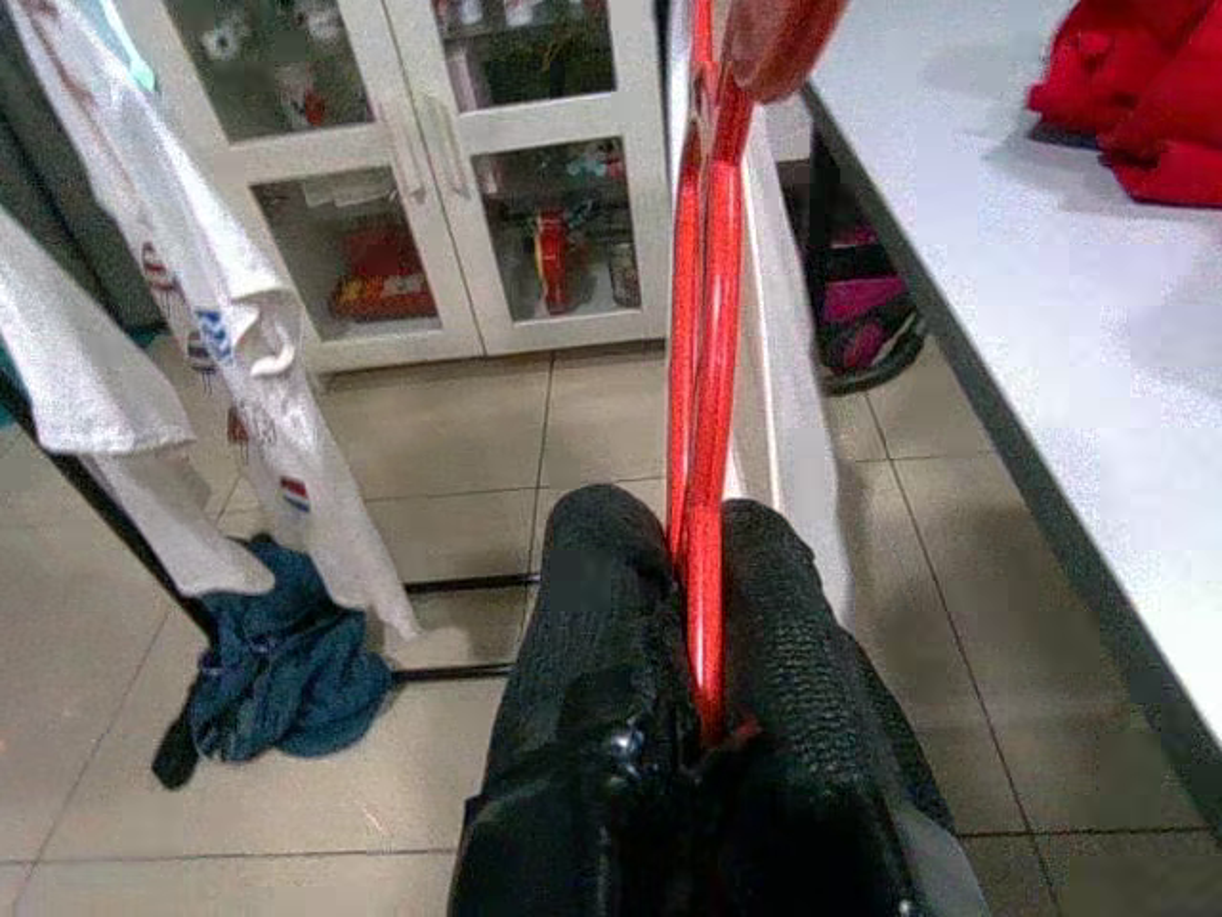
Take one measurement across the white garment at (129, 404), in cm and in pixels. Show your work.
Actual size: about 8.6 cm
Opposite edges: (77, 454), (160, 375)
Apparent size = sqrt((160 - 77)^2 + (454 - 375)^2) = 115 px
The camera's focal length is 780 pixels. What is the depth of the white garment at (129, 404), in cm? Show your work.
Distance from the camera = focal length * actual size / apparent size = 780 * 8.6 / 115 = 58.3 cm
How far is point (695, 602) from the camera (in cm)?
7.2
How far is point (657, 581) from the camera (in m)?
0.074
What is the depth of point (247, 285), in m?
0.514
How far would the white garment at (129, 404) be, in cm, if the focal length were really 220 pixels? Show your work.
Distance from the camera = focal length * actual size / apparent size = 220 * 8.6 / 115 = 16.5 cm
